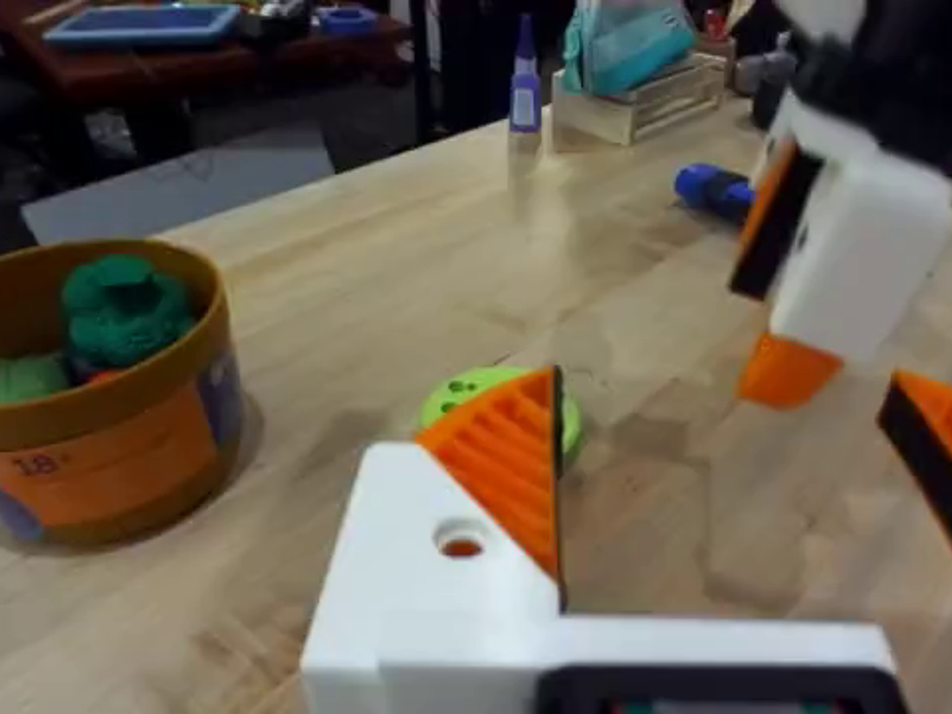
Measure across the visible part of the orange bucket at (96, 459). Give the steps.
Real size ≈ 15.6 cm
Opposite edges: (69, 244), (92, 543)
Size in the image = √((92 − 69)² + (543 − 244)²) = 300 px
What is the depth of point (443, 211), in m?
0.64
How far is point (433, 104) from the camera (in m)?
2.98
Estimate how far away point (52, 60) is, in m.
1.28
